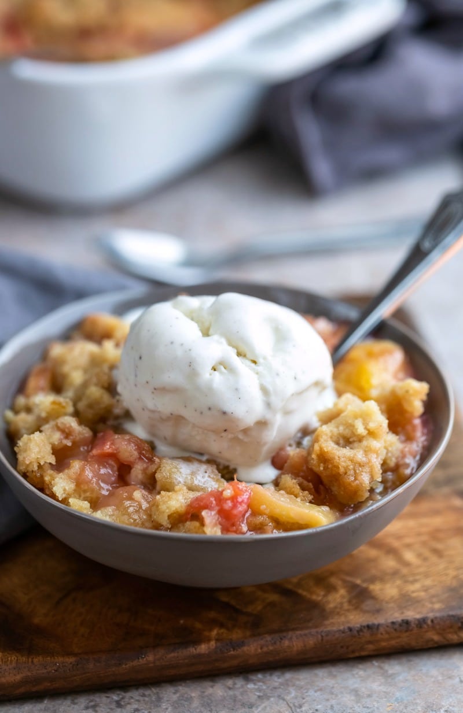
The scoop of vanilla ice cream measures 2.4 in across.
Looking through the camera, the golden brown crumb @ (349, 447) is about 13.6 in away.
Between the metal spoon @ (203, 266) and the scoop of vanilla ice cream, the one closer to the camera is the scoop of vanilla ice cream.
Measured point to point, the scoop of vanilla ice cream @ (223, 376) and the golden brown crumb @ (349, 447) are 1.6 in apart.
